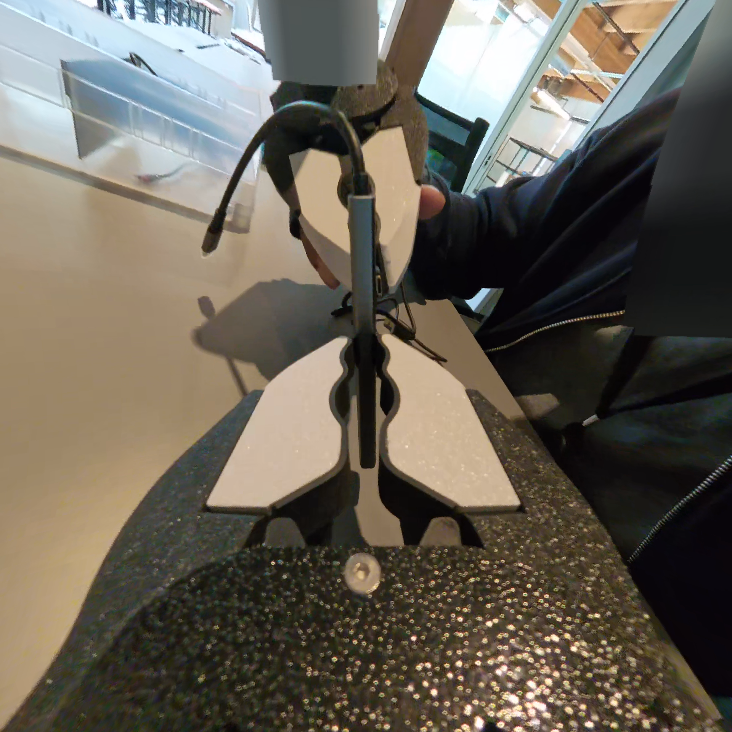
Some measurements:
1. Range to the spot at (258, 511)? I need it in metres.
about 0.062 m
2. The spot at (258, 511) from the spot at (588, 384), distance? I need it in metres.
about 0.330 m
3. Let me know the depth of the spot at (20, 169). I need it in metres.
about 0.260 m
